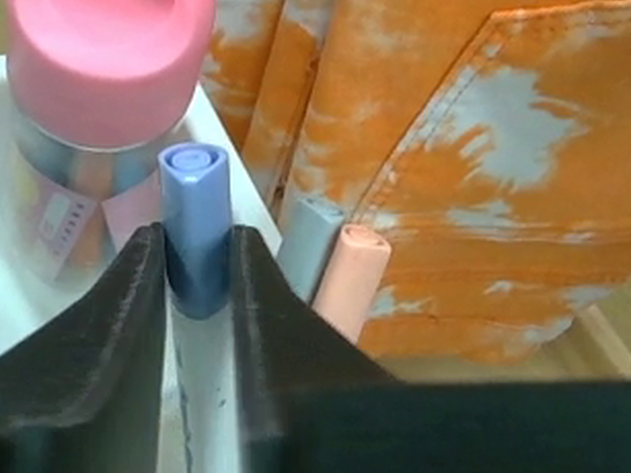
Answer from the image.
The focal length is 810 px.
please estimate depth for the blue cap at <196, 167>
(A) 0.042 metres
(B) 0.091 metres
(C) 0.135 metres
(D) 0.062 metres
(C)
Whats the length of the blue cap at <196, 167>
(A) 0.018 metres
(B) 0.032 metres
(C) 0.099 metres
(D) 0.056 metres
(B)
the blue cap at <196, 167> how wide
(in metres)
0.011 metres
